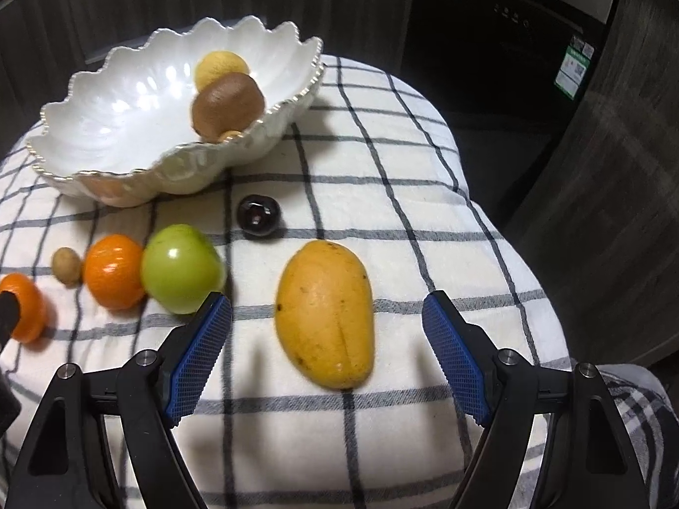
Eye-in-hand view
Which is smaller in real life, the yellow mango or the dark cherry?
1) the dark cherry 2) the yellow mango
1)
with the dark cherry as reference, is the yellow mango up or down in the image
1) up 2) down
2)
